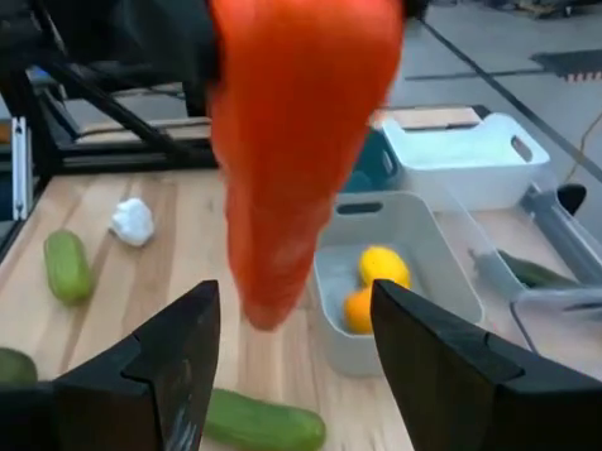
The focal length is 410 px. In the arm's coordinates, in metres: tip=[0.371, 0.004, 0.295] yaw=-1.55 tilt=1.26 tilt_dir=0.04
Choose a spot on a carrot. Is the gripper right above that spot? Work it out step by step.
Carrot: at (300, 139)
Going straight down, the gripper lands at: (297, 298)
Offset right in the image ~ 0.000 m
Offset up in the image ~ 0.001 m
Image right, in the arm's axes = (cos(yaw), sin(yaw)) = (cos(-1.55), sin(-1.55)) = (0.021, -1.000)
Image up, in the arm's axes = (-sin(yaw), cos(yaw)) = (1.000, 0.021)
Move = offset right * image right + offset up * image up = 0.000 * (0.021, -1.000) + 0.001 * (1.000, 0.021) = (0.001, 0.000) m
Target = tip + move = (0.371, 0.004) + (0.001, 0.000) = (0.372, 0.004) m
Length of the move = sqrt(0.001**2 + 0.000**2) = 0.001 m
Lined up (within 0.02 m)? 0.001 < 0.02, so yes
